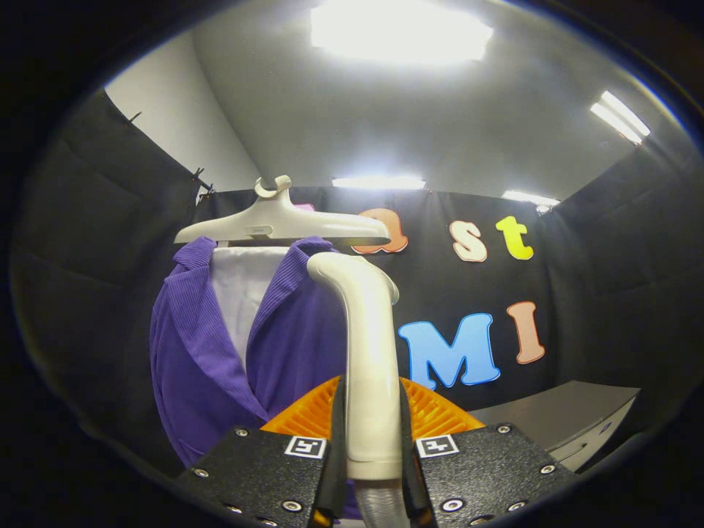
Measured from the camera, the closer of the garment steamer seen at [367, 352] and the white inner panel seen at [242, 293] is the garment steamer.
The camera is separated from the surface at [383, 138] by 239.5 cm.
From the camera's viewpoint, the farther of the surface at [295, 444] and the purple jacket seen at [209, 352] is the purple jacket seen at [209, 352].
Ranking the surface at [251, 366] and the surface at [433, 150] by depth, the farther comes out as the surface at [433, 150].
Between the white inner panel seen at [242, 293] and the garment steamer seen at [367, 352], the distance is 23.3 cm.
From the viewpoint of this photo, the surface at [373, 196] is 106.7 cm away.
